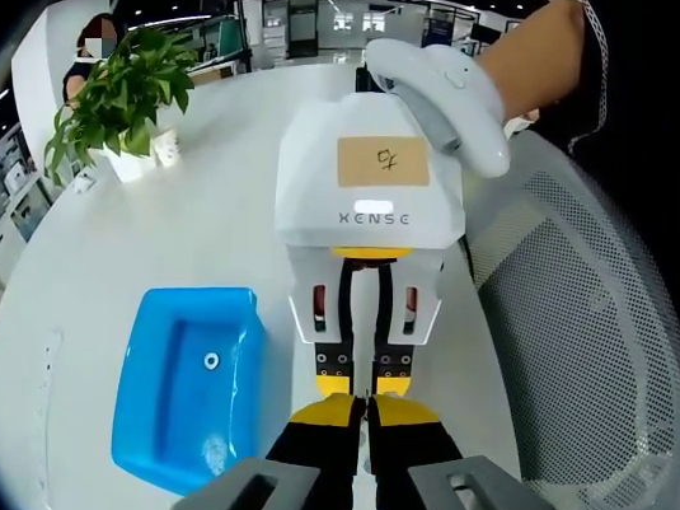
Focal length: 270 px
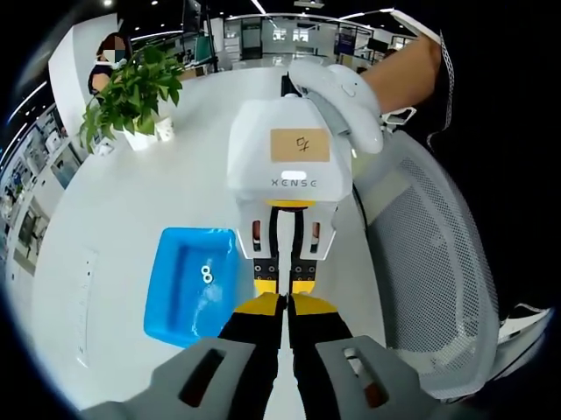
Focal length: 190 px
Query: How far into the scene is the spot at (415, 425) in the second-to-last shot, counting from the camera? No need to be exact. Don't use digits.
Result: Three inches.
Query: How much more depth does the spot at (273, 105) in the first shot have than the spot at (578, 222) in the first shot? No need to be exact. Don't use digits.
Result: Twenty inches.
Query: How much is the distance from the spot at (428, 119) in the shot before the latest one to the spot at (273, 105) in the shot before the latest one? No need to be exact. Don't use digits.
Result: Thirty inches.
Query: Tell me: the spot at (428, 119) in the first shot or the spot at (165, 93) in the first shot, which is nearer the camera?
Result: The spot at (428, 119) in the first shot.
